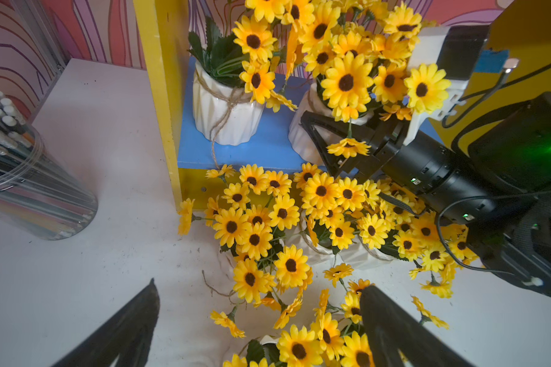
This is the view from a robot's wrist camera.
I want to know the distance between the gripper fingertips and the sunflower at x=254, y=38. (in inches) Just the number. 7.1
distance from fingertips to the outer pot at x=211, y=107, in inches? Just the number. 7.4
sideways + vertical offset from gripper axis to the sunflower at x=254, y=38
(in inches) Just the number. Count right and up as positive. -0.1, 4.3
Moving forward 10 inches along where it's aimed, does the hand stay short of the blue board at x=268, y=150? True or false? False
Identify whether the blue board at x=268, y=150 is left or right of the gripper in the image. right
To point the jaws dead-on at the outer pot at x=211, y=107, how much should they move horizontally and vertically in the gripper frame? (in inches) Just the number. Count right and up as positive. -2.0, 2.1
